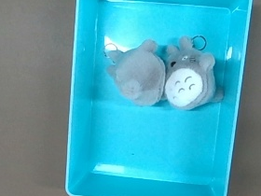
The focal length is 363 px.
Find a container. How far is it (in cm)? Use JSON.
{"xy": [154, 149], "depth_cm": 63.1}
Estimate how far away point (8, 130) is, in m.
0.65
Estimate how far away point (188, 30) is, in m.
0.60
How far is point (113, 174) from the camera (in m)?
0.64
